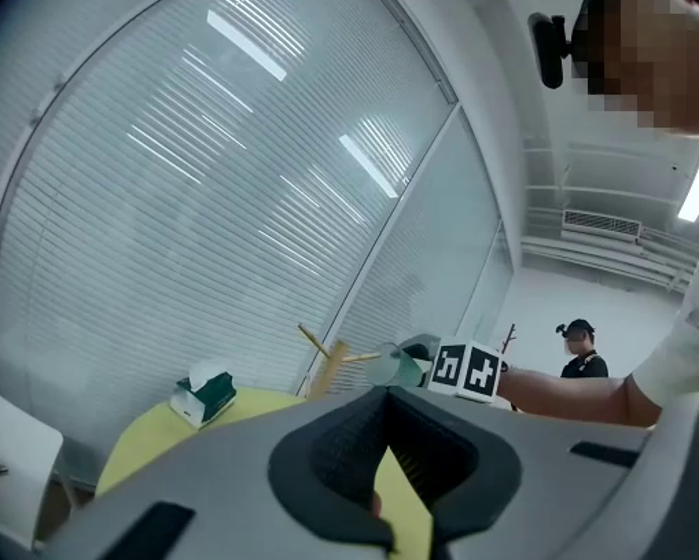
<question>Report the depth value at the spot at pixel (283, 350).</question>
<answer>688 millimeters</answer>
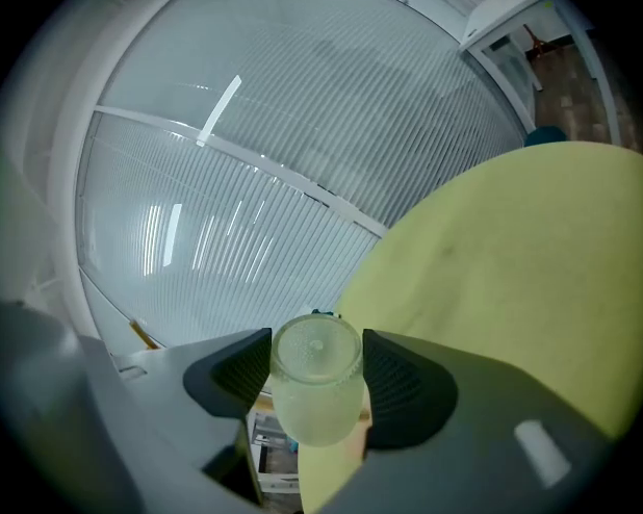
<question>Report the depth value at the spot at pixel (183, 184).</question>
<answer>396 millimeters</answer>
